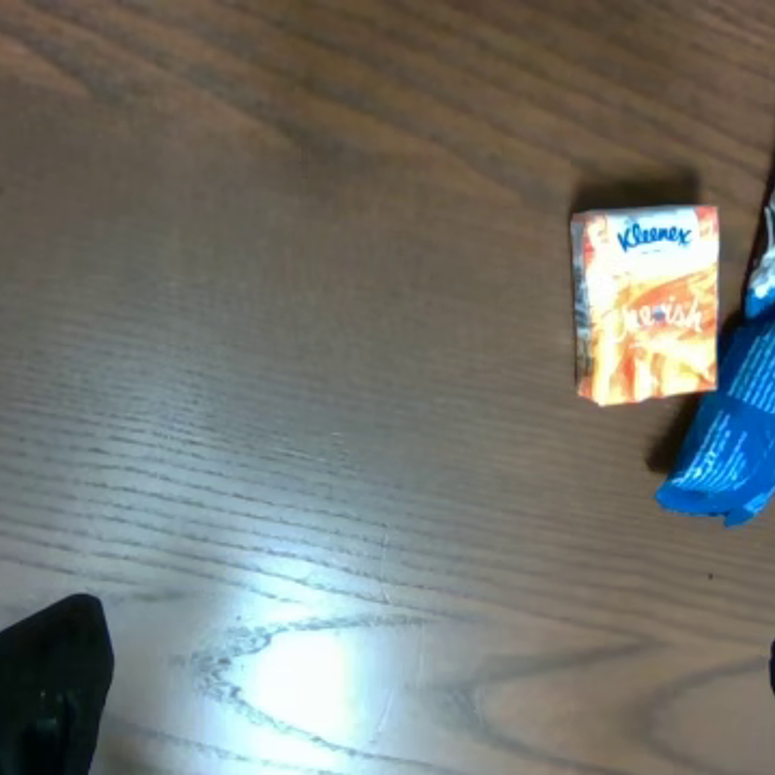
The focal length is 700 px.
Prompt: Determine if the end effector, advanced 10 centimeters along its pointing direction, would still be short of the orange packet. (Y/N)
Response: Y

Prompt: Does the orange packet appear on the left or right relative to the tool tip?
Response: right

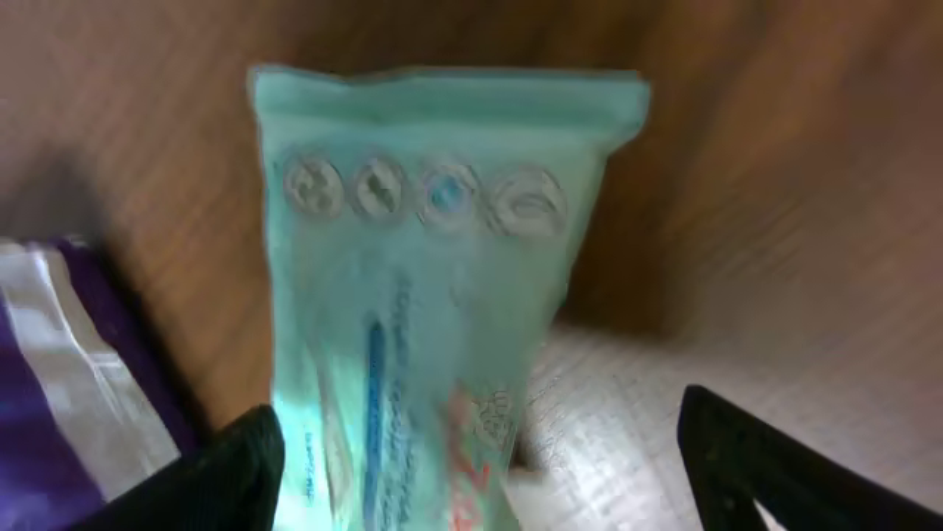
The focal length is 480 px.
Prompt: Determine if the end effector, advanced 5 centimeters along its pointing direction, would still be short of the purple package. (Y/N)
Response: N

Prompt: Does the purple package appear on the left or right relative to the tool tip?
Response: left

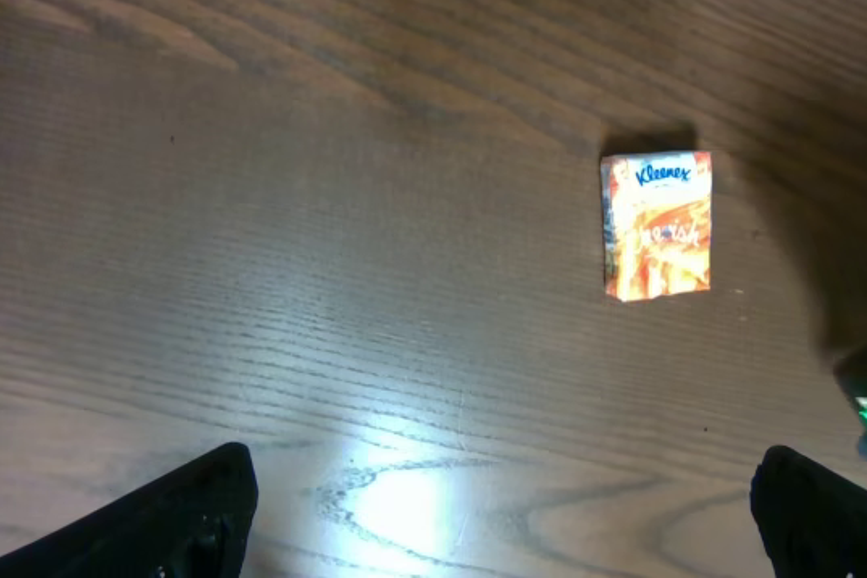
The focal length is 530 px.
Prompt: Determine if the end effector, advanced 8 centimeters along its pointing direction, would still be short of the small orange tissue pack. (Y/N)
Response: Y

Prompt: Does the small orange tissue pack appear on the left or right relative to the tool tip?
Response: right

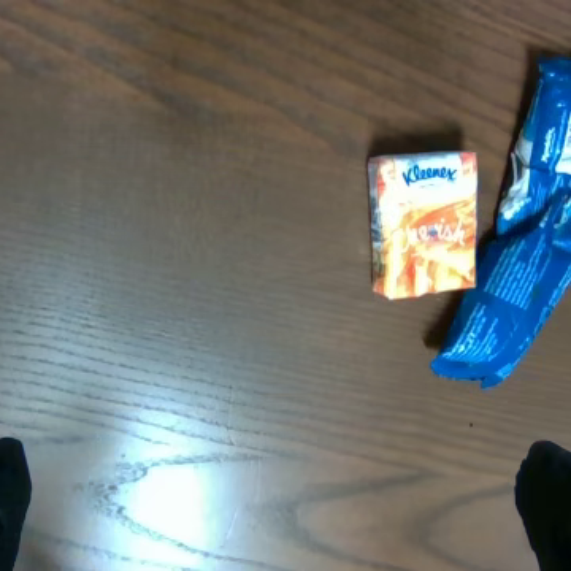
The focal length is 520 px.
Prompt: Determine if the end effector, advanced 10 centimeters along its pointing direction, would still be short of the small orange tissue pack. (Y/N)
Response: Y

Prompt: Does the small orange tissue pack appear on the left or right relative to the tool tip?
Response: right

